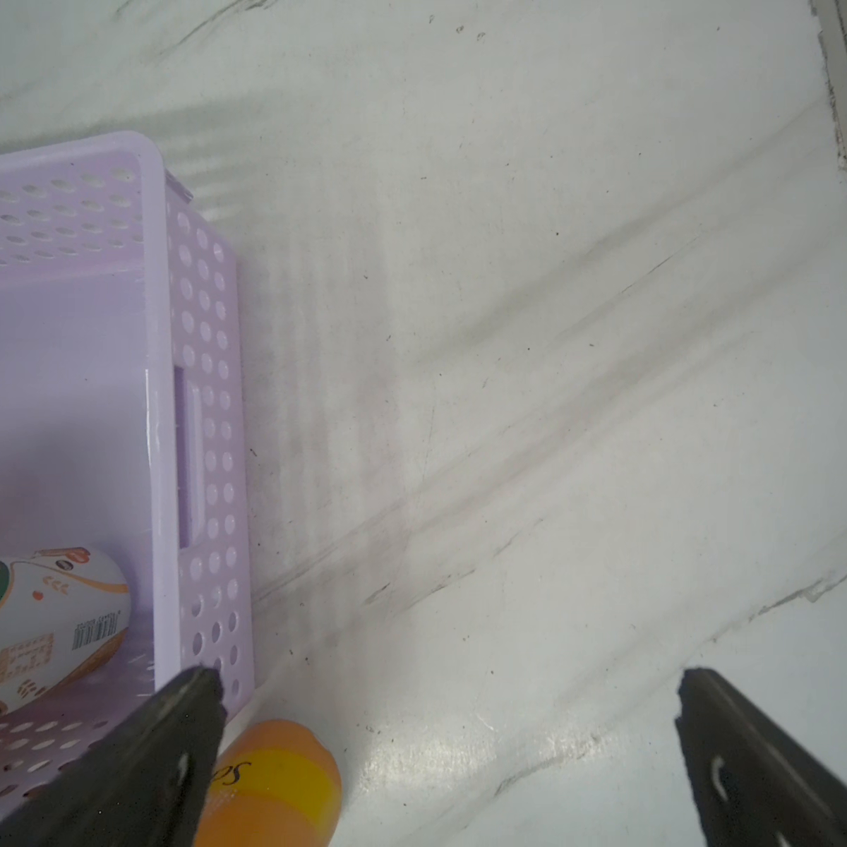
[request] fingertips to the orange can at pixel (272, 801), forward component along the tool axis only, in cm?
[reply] Depth-wise, along the approach, the orange can at pixel (272, 801) lies in front of the fingers by 4.6 centimetres.
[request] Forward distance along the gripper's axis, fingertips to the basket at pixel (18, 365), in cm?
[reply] Along the tool axis, the basket at pixel (18, 365) sits beyond the tool tip by 20.5 centimetres.
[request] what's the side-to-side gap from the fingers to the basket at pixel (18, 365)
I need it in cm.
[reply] The lateral shift required before the jaws line up with the basket at pixel (18, 365) is 26.1 centimetres to the left.
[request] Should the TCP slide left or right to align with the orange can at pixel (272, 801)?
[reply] For alignment with the orange can at pixel (272, 801), the direction of travel is left.
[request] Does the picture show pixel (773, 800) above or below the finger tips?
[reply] In the picture, pixel (773, 800) is below the finger tips.
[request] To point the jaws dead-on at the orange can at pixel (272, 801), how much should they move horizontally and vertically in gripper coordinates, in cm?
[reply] The alignment correction needed for the orange can at pixel (272, 801) in the gripper's frame is 7.3 centimetres to the left and 12.9 centimetres down.
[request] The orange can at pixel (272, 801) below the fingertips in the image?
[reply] Yes.
